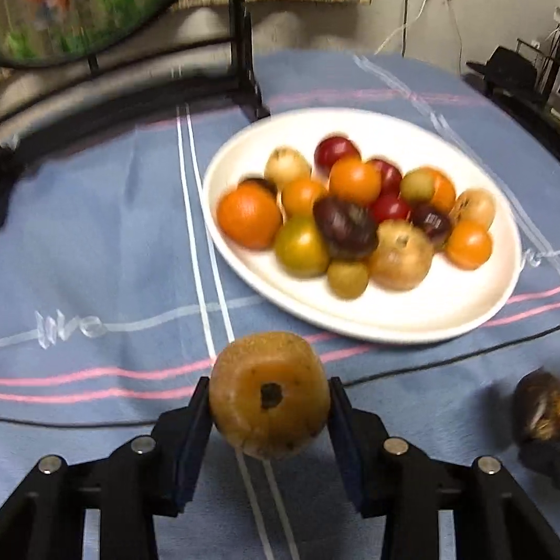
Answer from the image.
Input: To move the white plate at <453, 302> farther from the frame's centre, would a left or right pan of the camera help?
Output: Left.
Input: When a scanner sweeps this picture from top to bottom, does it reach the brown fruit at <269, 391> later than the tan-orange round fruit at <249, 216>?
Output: Yes.
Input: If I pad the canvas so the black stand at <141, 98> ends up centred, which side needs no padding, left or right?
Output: Right.
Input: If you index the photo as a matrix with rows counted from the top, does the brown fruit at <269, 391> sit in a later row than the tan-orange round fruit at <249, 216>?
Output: Yes.
